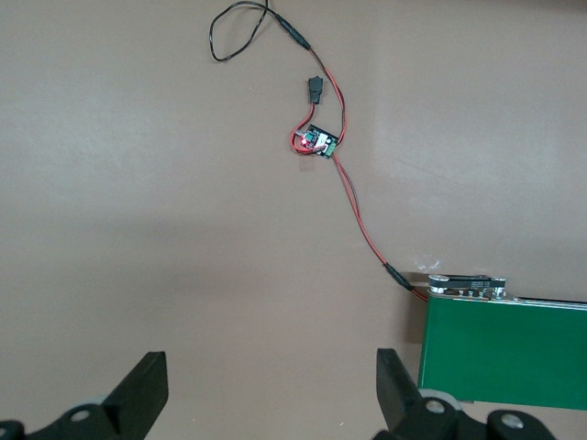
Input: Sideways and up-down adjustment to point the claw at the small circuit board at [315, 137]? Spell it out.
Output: Right by four centimetres and up by sixteen centimetres.
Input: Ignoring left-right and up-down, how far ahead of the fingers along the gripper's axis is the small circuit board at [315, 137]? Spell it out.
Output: Thirty-nine centimetres.
